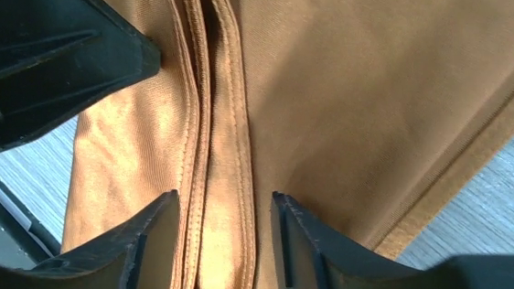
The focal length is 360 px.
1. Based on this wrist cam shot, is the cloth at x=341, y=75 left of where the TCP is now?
no
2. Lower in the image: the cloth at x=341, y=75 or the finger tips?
The finger tips are lower in the image.
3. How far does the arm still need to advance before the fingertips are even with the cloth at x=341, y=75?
Close to 25 mm.
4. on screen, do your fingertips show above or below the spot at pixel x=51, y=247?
In the camera image, the fingertips are above the spot at pixel x=51, y=247.
